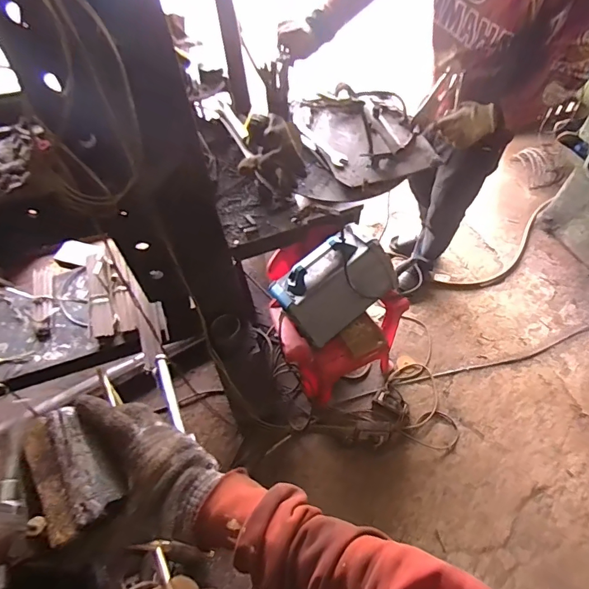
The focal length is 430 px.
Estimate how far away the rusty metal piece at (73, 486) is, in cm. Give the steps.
Edge pixels: (31, 422), (95, 521)
Physical span ≈ 11.0 cm
Span in pixels = sqrt((95 - 31)^2 + (521 - 422)^2) = 118 px
Distance = focal length * physical span / span in pixels = 430 * 11.0 / 118 = 40.1 cm
